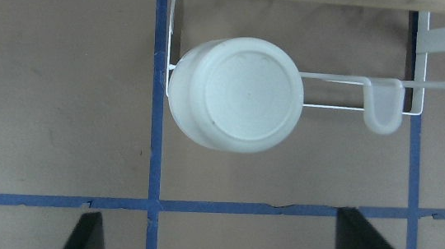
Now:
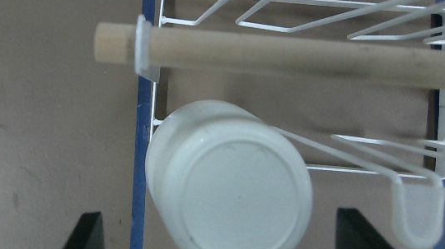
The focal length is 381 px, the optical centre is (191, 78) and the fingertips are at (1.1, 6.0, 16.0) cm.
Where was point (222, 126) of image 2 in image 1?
[236, 40]
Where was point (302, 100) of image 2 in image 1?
[298, 48]
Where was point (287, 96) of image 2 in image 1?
[284, 43]
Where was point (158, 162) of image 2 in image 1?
[184, 77]
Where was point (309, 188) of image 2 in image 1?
[301, 88]
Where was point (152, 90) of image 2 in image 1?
[167, 40]
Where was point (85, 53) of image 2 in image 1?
[108, 8]
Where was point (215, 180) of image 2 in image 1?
[231, 80]
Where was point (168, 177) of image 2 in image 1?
[196, 77]
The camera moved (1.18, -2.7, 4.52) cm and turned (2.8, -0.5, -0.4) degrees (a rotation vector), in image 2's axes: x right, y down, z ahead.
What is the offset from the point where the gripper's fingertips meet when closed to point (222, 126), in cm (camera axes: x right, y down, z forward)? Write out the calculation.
Match in image 1: (236, 40)
Lens distortion: small
With the camera's turn undone = (236, 40) rotated by (-2.8, 0.5, 0.4) degrees = (239, 59)
Shift in y = 59 - 126 = -67 px
Pixels from centre = 59 - 78 = -19 px
Depth = (focal length × move down - pixels from centre × move ahead) / shift = (381 × (-2.7) - (-19) × 4.52) / (-67) = (-1028.7 - (-85.88)) / (-67) = -942.82 / (-67) = 14.1 cm
Right of the camera = (x - centre x) × depth / focal length = (222 - 191) × 14.1 / 381 = 1.1 cm
Down from the camera = (y - centre y) × depth / focal length = (126 - 78) × 14.1 / 381 = 1.8 cm
From the fingertips = (right, down, depth) - fingertips = (1.1, 1.8, 14.1) - (1.1, 6.0, 16.0) = (0.0, -4.2, -1.9) cm
Between the fingers? no
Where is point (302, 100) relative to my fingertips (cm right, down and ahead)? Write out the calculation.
Match in image 1: (298, 48)
Lens distortion: small
With the camera's turn undone = (298, 48) rotated by (-2.8, 0.5, 0.4) degrees = (301, 67)
Shift in y = 67 - 100 = -33 px
Pixels from centre = 67 - 78 = -11 px
Depth = (focal length × move down - pixels from centre × move ahead) / shift = (381 × (-2.7) - (-11) × 4.52) / (-33) = (-1028.7 - (-49.72)) / (-33) = -978.98 / (-33) = 29.7 cm
Right of the camera = (x - centre x) × depth / focal length = (302 - 191) × 29.7 / 381 = 8.7 cm
Down from the camera = (y - centre y) × depth / focal length = (100 - 78) × 29.7 / 381 = 1.7 cm
From the fingertips = (right, down, depth) - fingertips = (8.7, 1.7, 29.7) - (1.1, 6.0, 16.0) = (7.6, -4.3, 13.7) cm
Between the fingers? no
